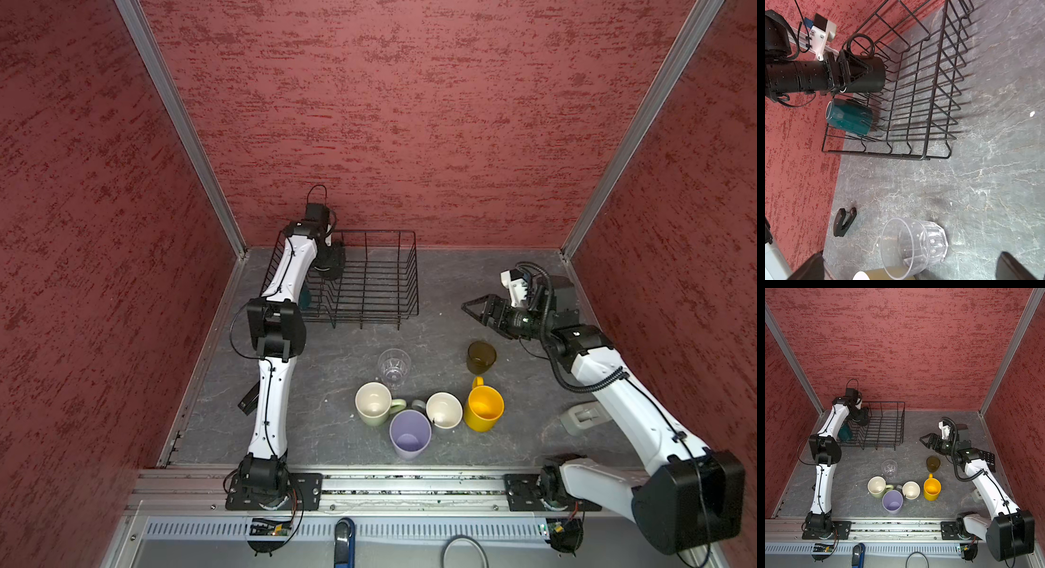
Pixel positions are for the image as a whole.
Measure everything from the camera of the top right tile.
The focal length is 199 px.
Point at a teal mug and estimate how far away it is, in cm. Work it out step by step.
Location: (849, 117)
Edge pixels: (826, 108), (872, 123)
Size in pixels = √((872 − 826)² + (123 − 108)²) = 48 px
Real size ≈ 12.5 cm
Distance from the camera = focal length × real size / size in pixels = 199 × 12.5 / 48 = 51.8 cm
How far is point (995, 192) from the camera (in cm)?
30.0
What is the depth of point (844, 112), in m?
0.526
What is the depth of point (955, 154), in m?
0.369
